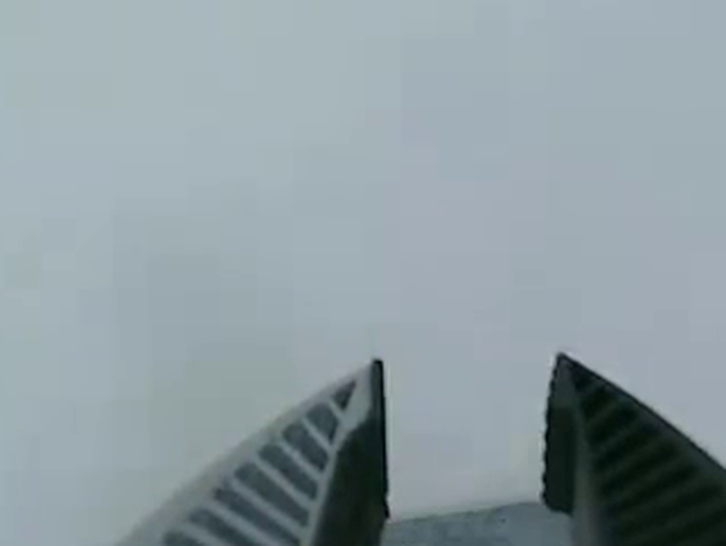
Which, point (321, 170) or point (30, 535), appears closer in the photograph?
point (321, 170)

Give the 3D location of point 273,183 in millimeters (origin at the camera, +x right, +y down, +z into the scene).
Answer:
(-33, -34, 388)

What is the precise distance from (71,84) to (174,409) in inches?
5.74

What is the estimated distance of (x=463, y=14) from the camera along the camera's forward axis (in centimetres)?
37.4

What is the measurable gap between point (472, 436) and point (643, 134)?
0.549 ft

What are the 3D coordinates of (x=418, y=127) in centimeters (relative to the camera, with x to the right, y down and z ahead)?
(2.1, -5.7, 39.5)

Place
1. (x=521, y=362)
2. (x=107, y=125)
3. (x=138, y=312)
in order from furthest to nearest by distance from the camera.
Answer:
(x=521, y=362)
(x=138, y=312)
(x=107, y=125)

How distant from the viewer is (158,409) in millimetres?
427

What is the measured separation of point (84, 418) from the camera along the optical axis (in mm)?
418

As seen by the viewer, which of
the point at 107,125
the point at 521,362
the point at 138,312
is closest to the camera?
the point at 107,125

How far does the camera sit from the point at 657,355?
50.8cm

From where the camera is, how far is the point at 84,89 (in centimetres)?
34.8

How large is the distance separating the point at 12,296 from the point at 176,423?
3.52 inches

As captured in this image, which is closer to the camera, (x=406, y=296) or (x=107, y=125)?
(x=107, y=125)

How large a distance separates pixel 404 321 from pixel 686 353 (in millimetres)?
166

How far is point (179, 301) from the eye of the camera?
15.88 inches

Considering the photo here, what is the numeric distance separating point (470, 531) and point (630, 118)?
212 millimetres

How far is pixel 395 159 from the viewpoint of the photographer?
0.40 metres

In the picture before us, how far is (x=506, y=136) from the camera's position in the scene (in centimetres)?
41.0

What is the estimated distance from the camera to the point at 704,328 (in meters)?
0.51

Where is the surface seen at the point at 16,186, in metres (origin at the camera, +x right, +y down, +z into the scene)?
(-0.116, -0.030, 0.359)

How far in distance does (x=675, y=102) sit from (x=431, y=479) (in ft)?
0.70

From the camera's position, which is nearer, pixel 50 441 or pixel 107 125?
pixel 107 125
